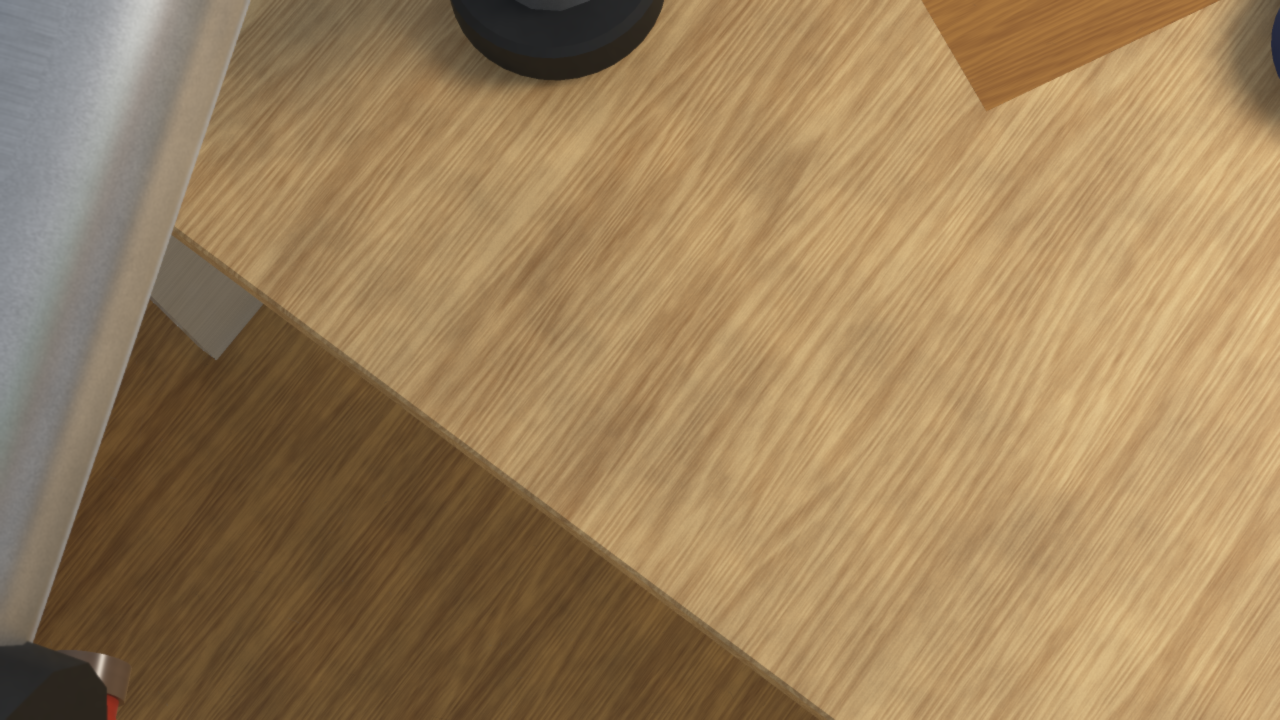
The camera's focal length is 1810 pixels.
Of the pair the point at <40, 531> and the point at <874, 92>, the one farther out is the point at <874, 92>.
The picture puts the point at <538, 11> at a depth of 90.7 cm.
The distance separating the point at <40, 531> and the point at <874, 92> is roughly 59.7 cm.
